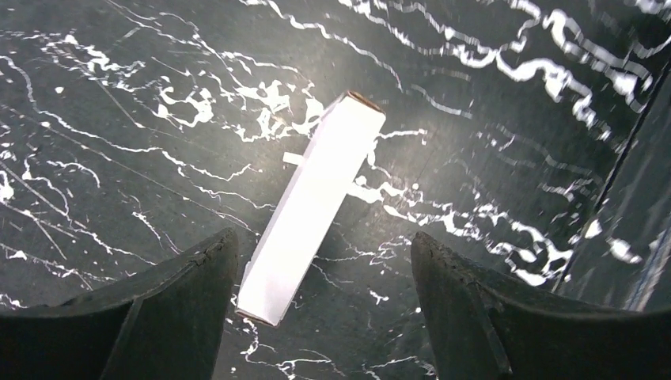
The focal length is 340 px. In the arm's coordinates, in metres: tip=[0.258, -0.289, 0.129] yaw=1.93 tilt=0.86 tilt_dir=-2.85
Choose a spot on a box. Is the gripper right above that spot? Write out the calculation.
Box: pixel (353, 118)
Where the gripper would land: (319, 226)
Error right in the picture ≈ 0.018 m
Error up in the picture ≈ 0.056 m
Picture right, in the arm's axes = (cos(yaw), sin(yaw)) = (cos(1.93), sin(1.93)) = (-0.352, 0.936)
Picture up, in the arm's axes = (-sin(yaw), cos(yaw)) = (-0.936, -0.352)
Move = error right × picture right + error up × picture up = 0.018 × (-0.352, 0.936) + 0.056 × (-0.936, -0.352) = (-0.059, -0.003) m
Goal = tip + move = (0.258, -0.289) + (-0.059, -0.003) = (0.199, -0.292) m
Distance to move = √((-0.059)² + (-0.003)²) = 0.059 m
Lined up (within 0.02 m)? 0.059 ≥ 0.02, so no
